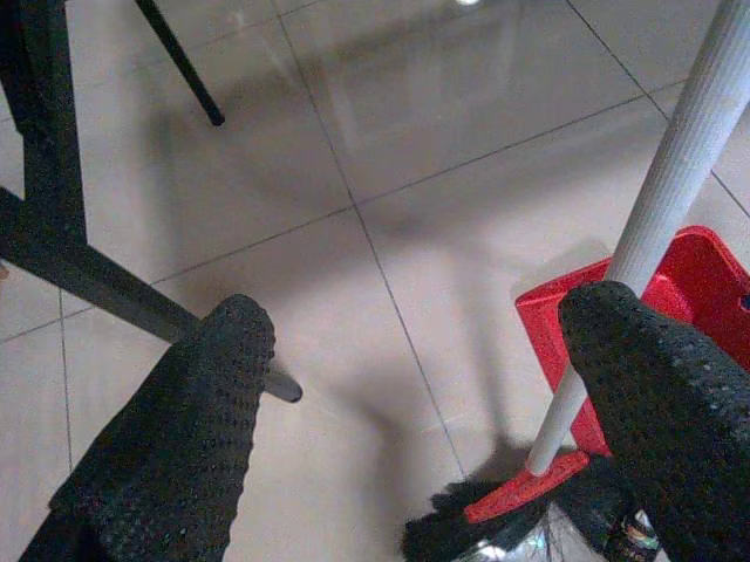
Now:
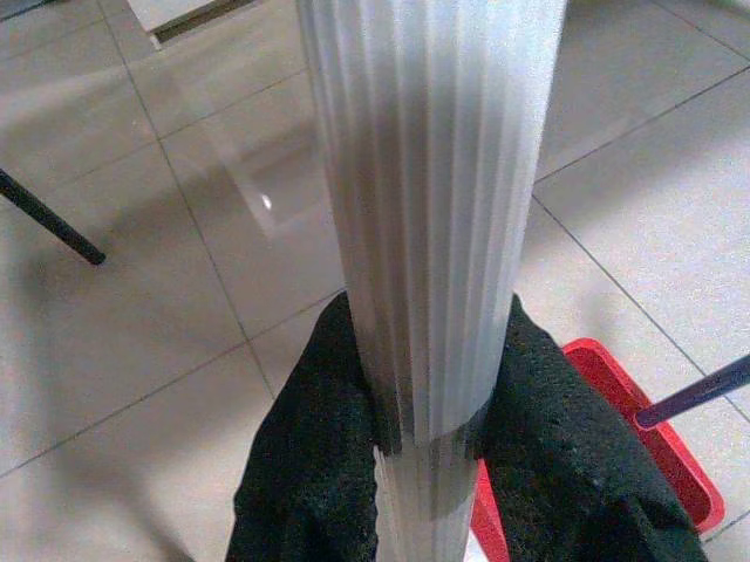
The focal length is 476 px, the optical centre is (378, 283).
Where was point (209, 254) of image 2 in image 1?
[323, 125]
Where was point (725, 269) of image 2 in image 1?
out of view
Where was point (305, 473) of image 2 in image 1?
on the gripper
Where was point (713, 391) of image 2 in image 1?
out of view
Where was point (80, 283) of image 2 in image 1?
[202, 139]
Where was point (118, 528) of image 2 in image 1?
hidden
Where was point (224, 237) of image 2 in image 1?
[339, 111]
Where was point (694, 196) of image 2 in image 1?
out of view
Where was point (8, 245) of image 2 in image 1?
[138, 100]
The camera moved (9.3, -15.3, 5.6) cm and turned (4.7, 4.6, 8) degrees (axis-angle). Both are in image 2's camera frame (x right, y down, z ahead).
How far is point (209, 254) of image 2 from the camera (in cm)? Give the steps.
Match in image 1: (323, 125)
Lens distortion: small
Corrected for the turn = (323, 125) rotated by (-4.7, -4.6, -8) degrees = (267, 177)
Parallax in y = 177 - 254 = -77 px
Pixels from centre = 177 - 283 = -106 px
Depth = (focal length * move down - pixels from centre * move ahead) / parallax = (476 * (-15.3) - (-106) * 5.6) / (-77) = (-7282.8 - (-593.6)) / (-77) = -6689.2 / (-77) = 86.9 cm
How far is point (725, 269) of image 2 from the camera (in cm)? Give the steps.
Match in image 1: out of view, so can't triangulate
Estimated depth: about 74.6 cm
